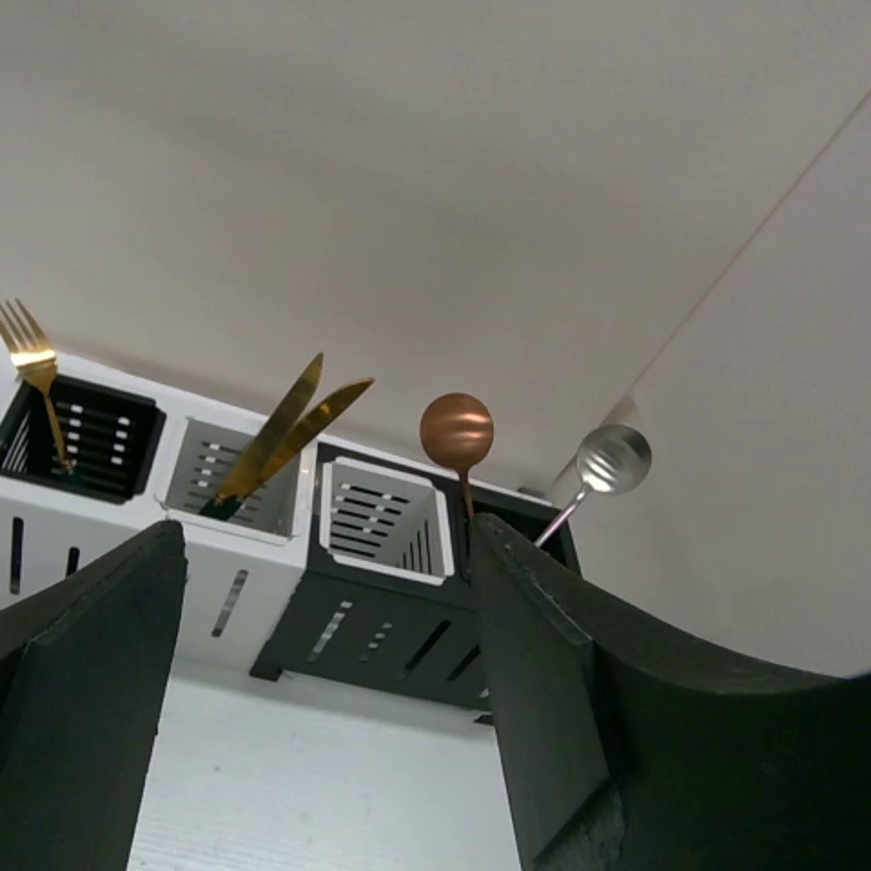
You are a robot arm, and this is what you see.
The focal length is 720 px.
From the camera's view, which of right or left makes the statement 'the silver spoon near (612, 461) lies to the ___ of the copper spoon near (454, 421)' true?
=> right
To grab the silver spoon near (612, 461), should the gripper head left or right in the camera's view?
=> right
